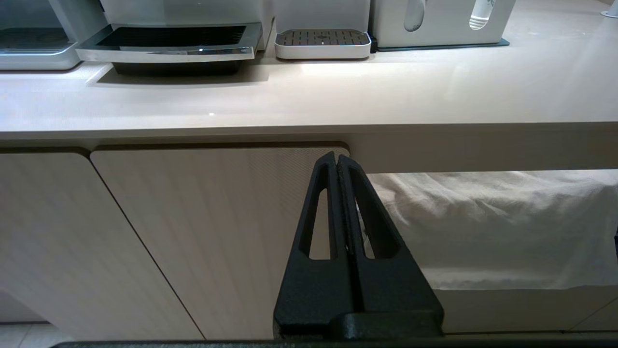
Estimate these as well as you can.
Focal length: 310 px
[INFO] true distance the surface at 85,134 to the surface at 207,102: 0.180 metres
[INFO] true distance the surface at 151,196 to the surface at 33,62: 0.340 metres
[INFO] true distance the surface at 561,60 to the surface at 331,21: 0.462 metres
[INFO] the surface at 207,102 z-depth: 0.502 metres
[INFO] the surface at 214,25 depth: 0.597 metres
